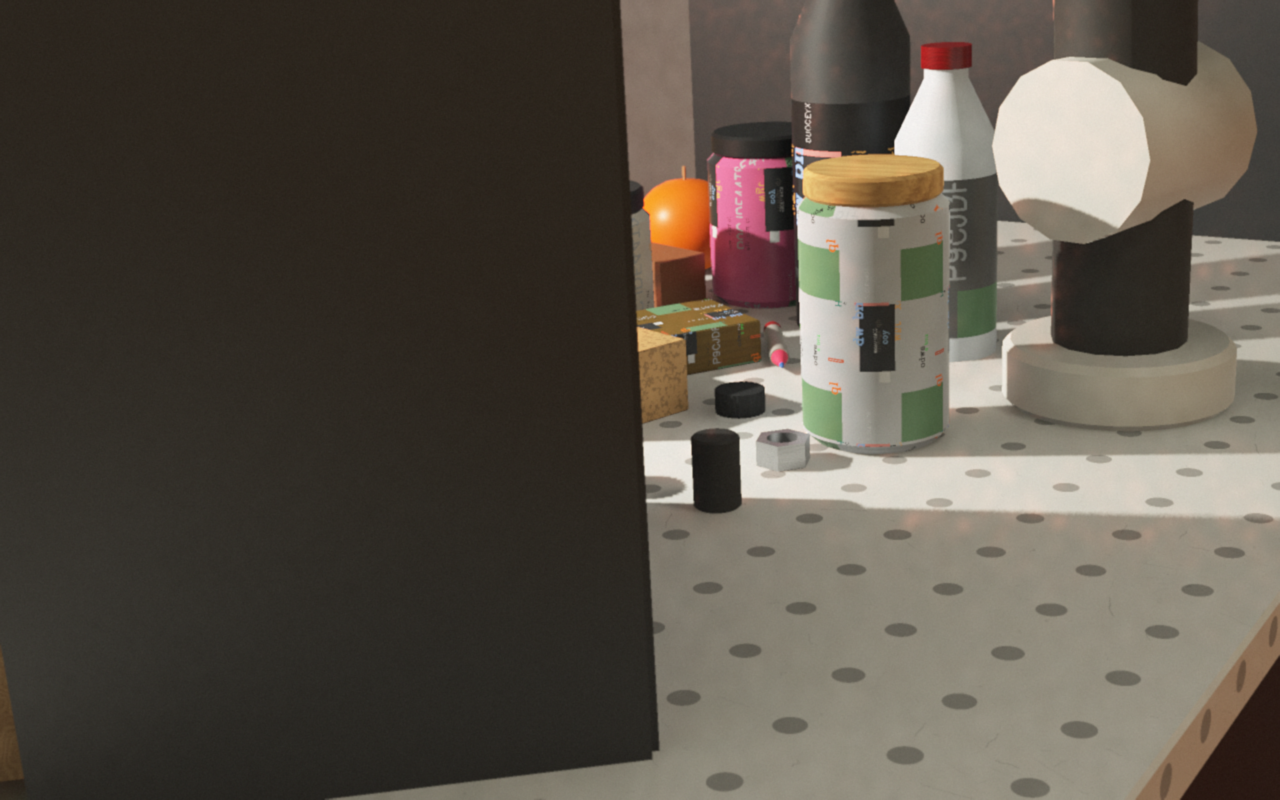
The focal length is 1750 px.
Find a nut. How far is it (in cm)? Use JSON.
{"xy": [783, 450], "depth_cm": 88.9}
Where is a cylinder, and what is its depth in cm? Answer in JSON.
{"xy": [716, 470], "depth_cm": 83.3}
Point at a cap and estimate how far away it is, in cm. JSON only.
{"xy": [740, 399], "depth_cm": 97.5}
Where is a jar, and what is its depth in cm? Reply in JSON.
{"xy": [752, 215], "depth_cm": 118.5}
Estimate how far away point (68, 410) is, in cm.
54.8
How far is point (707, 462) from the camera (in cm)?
83.2
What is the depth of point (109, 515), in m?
0.560
